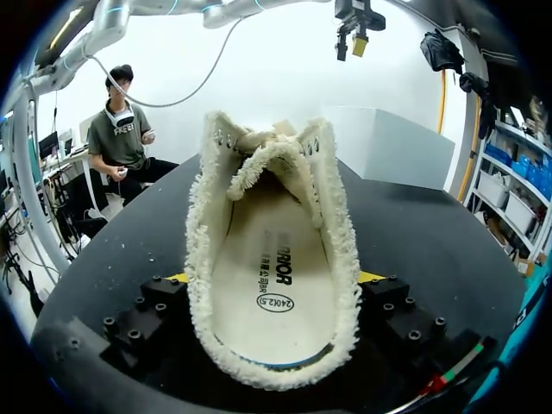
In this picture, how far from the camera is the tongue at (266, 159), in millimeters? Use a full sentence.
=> The tongue at (266, 159) sits 104 mm from the camera.
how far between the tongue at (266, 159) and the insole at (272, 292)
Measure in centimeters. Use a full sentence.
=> The real-world distance between the tongue at (266, 159) and the insole at (272, 292) is approximately 7.4 cm.
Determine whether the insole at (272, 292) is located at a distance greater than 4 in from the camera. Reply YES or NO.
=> NO
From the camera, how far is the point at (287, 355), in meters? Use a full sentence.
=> The point at (287, 355) sits 0.052 m from the camera.
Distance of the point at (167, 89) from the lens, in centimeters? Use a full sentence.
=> The point at (167, 89) is at a depth of 121.1 cm.
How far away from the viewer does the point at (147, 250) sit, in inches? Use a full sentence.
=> The estimated depth of the point at (147, 250) from the camera is 5.0 in.
